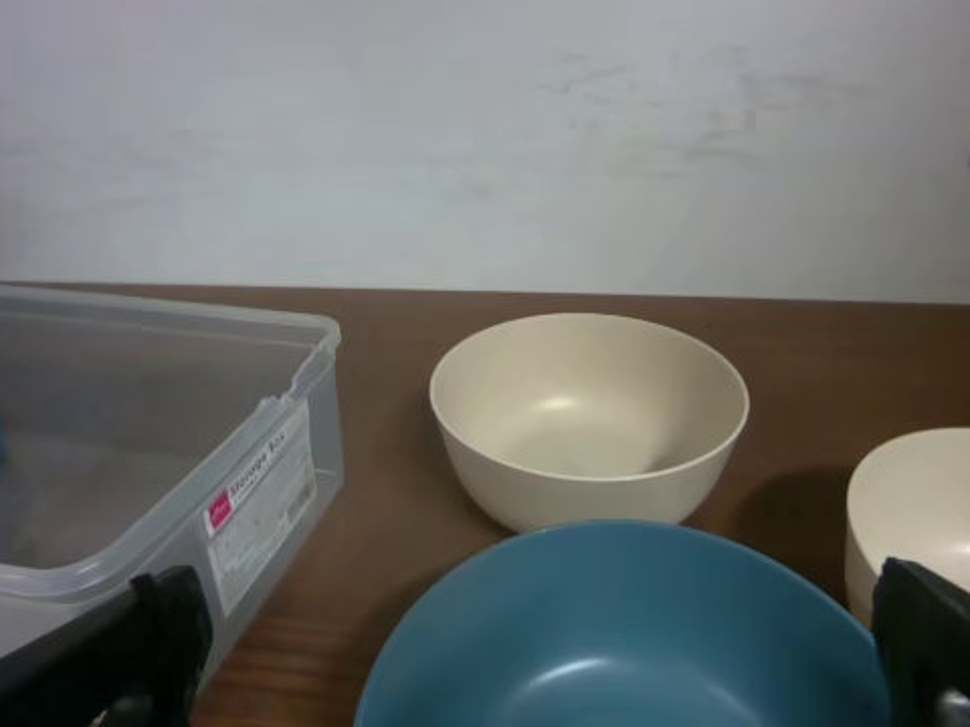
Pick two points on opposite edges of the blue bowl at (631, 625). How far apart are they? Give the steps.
Actual span ≈ 15.2 cm
Opposite edges: (401, 624), (855, 624)
Span in the image = 855 − 401 = 454 px
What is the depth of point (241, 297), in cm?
62.7
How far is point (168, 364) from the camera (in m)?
0.365
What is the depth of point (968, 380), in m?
0.491
